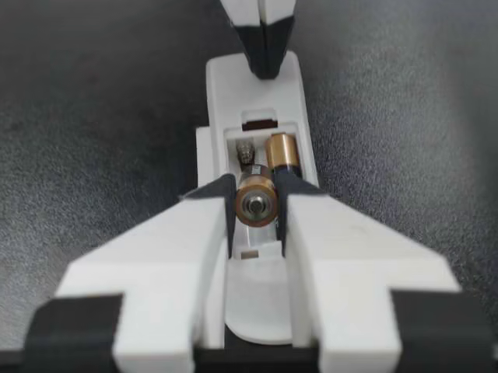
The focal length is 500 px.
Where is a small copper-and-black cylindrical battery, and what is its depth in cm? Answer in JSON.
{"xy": [282, 155], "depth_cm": 21.3}
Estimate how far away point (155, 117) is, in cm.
25.5
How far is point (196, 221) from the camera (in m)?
0.088
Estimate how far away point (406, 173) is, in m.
0.230
